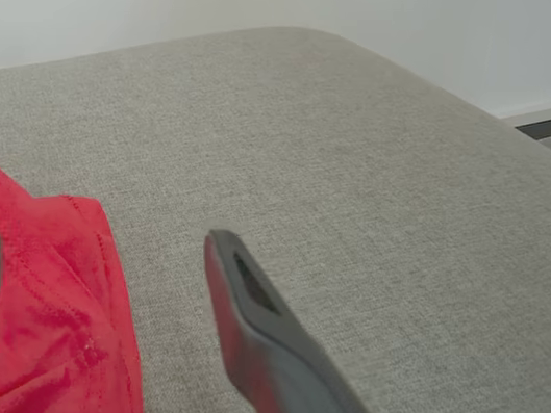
Query: Can you estimate how far pixel (487, 47) is from pixel (534, 259)? Answer in cm. Roughly is fine.
Result: They're about 67 cm apart.
Query: Can you estimate how far pixel (60, 80) is from pixel (351, 342)? Answer in cm. Roughly is fine.
Result: They're about 28 cm apart.
Query: Can you estimate how far pixel (171, 366) is from pixel (298, 213)? Answer in cm. Roughly is fine.
Result: They're about 10 cm apart.
Query: What's the distance from my viewpoint to pixel (171, 366)? Answer in cm. Roughly is fine.
Result: Approximately 17 cm.
Query: How much farther away does pixel (487, 47) sit than pixel (530, 324)? Answer in cm. Roughly is fine.
Result: 62 cm behind.
Query: Compute the depth of pixel (534, 259) in camera coordinates. Answer in cm. Roughly is fine.
Result: About 24 cm from the camera.
Query: Estimate the camera's range to pixel (60, 80). Answer in cm. Roughly is fine.
Result: Roughly 35 cm from the viewpoint.
Query: please estimate depth for pixel (351, 342)
Answer in cm. Roughly is fine.
Result: Roughly 19 cm from the viewpoint.
